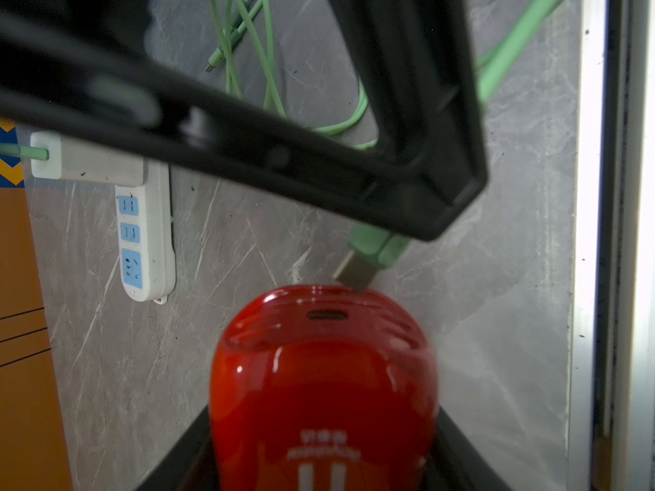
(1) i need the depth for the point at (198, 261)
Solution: The point at (198, 261) sits about 26.0 cm away.
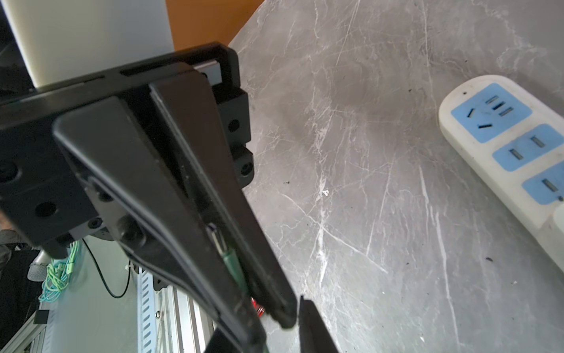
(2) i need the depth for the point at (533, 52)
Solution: The point at (533, 52) sits about 21.5 cm away.
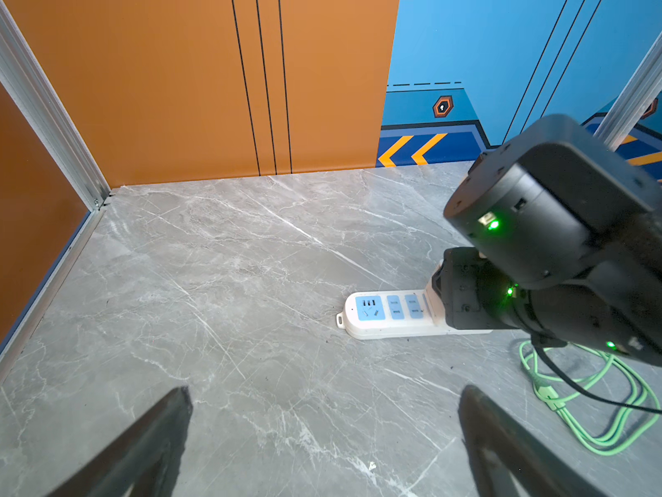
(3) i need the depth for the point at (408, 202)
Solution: The point at (408, 202) sits about 55.1 cm away.
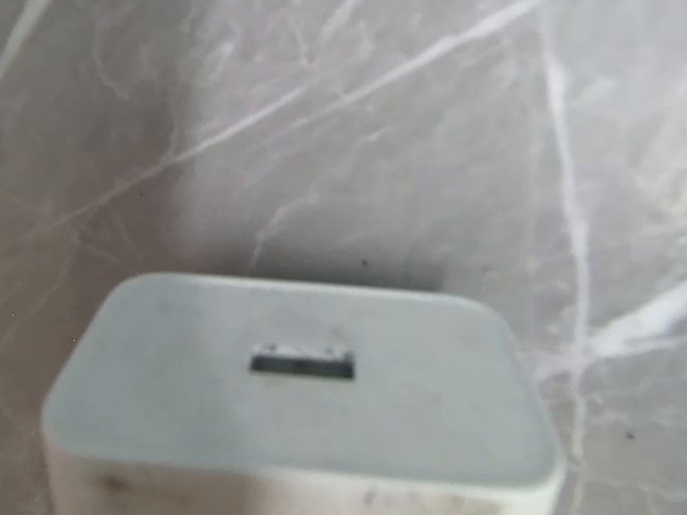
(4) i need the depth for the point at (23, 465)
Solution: The point at (23, 465) sits about 12.7 cm away.
